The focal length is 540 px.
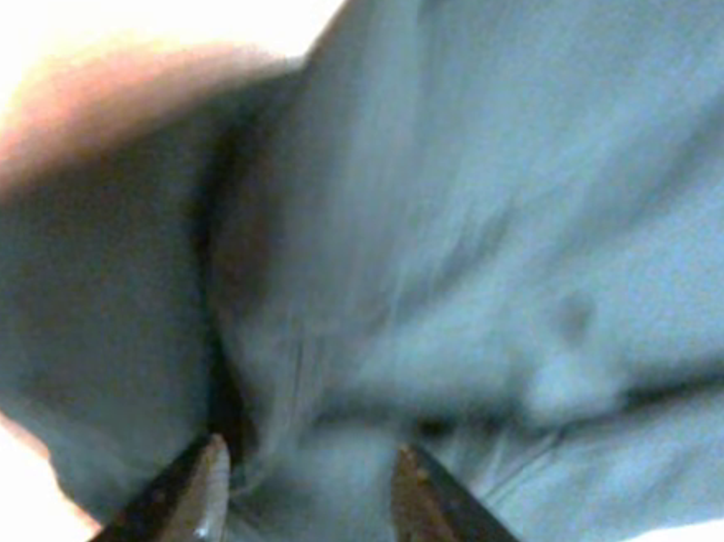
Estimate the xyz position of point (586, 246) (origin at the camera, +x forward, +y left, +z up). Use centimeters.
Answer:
(18.9, -7.6, 0.8)

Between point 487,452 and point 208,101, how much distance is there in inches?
6.27

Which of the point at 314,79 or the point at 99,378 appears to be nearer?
the point at 314,79

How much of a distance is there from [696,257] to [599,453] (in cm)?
8.4

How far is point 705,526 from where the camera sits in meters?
0.27

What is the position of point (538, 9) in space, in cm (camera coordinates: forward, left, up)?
(15.6, -4.9, 7.4)

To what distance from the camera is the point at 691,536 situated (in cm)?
27.4

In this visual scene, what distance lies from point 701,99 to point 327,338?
0.462ft

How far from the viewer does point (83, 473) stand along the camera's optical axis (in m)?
0.20

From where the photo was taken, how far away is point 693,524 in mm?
267

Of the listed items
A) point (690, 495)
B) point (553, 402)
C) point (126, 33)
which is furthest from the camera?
point (690, 495)

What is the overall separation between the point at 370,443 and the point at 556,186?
110 millimetres

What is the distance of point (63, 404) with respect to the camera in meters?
0.17

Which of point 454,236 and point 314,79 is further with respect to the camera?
point 454,236

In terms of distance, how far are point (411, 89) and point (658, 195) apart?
9.6cm

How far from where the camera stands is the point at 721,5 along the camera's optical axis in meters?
0.17

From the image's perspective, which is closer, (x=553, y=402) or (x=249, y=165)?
(x=249, y=165)

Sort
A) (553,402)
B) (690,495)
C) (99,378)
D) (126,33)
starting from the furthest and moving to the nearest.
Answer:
1. (690,495)
2. (553,402)
3. (99,378)
4. (126,33)

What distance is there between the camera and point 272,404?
0.18 metres

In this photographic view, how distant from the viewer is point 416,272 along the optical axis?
175 mm

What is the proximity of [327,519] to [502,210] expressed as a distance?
0.13 m

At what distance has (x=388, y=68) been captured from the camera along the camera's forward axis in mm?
149

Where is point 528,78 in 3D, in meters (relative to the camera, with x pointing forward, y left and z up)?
(0.159, -0.048, 0.056)
